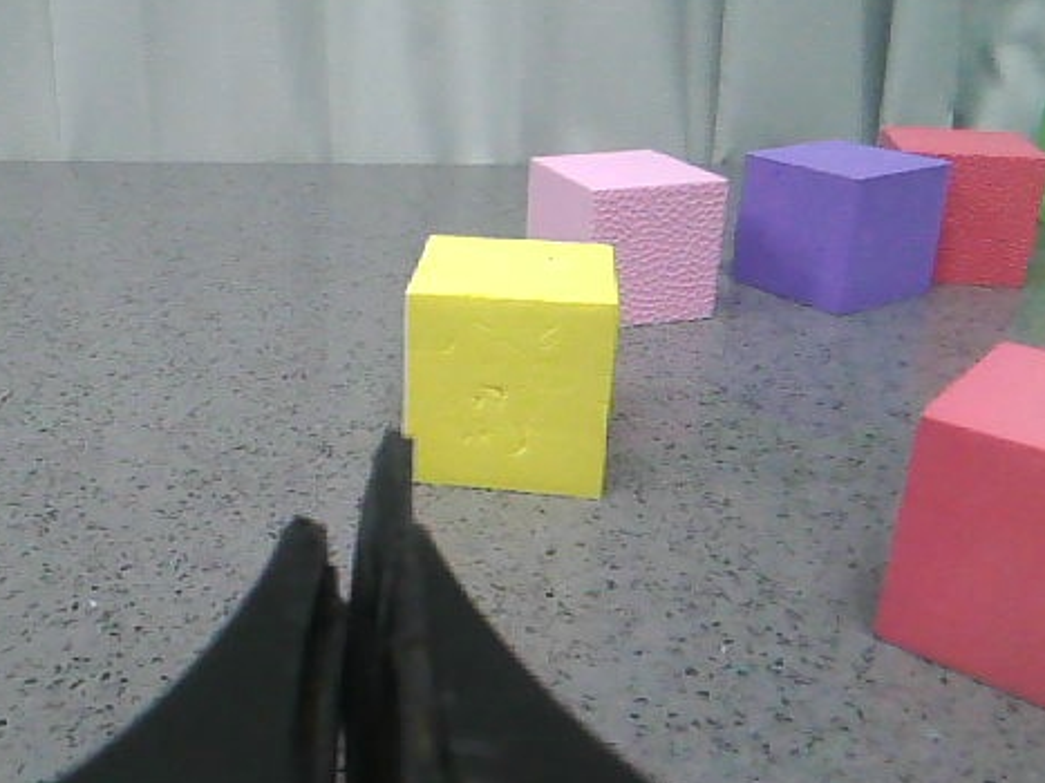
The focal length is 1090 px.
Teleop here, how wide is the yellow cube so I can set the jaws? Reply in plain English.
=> About 60 millimeters.
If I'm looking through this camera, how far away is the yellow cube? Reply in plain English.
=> I'd say 317 millimeters.
